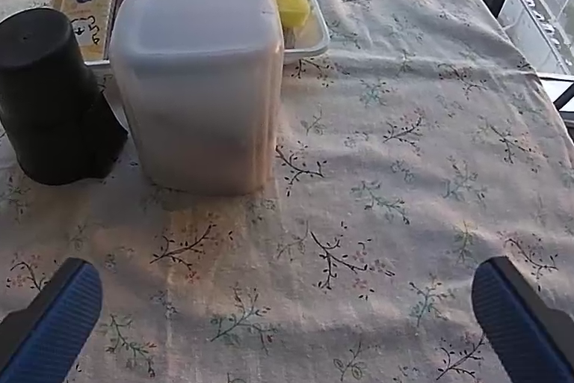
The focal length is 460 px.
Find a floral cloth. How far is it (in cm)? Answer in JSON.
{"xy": [359, 211], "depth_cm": 34.2}
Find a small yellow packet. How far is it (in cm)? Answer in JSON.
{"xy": [90, 13], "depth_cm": 39.1}
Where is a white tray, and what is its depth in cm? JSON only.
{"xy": [310, 43], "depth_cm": 42.7}
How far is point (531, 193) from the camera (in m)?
0.365
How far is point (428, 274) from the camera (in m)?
0.313
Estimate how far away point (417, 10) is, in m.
0.514
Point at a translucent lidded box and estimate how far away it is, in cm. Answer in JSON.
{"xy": [202, 87], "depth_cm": 26.5}
